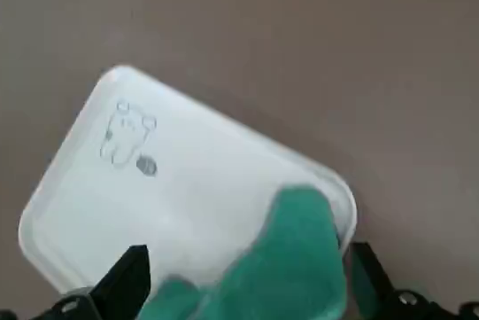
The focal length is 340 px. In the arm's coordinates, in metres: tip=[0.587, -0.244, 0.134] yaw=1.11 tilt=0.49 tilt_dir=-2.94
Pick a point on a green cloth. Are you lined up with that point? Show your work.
Green cloth: pixel (283, 290)
Spot straight below the gripper: (306, 235)
Error right in the picture ≈ -0.016 m
Error up in the picture ≈ -0.037 m
Picture right, in the arm's axes = (cos(yaw), sin(yaw)) = (cos(1.11), sin(1.11)) = (0.445, 0.896)
Picture up, in the arm's axes = (-sin(yaw), cos(yaw)) = (-0.896, 0.445)
Move = error right * picture right + error up * picture up = -0.016 * (0.445, 0.896) + (-0.037) * (-0.896, 0.445) = (0.026, -0.031) m
New position = tip + move = (0.587, -0.244) + (0.026, -0.031) = (0.613, -0.275) m
Length of the move = sqrt(0.026^2 + (-0.031)^2) = 0.040 m
Lined up (within 0.02 m)? 0.040 >= 0.02, so no
